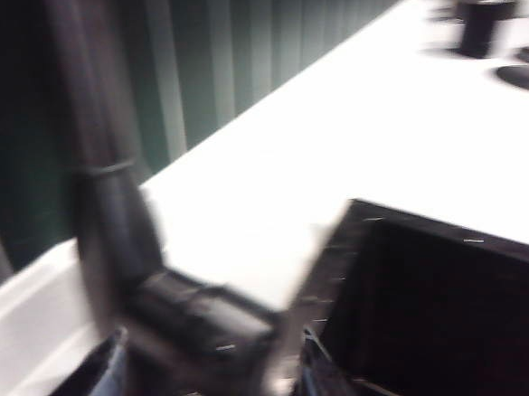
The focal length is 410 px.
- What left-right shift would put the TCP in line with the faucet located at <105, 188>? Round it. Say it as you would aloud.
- Five centimetres left.
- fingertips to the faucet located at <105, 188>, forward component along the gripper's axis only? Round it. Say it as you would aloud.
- Seven centimetres.
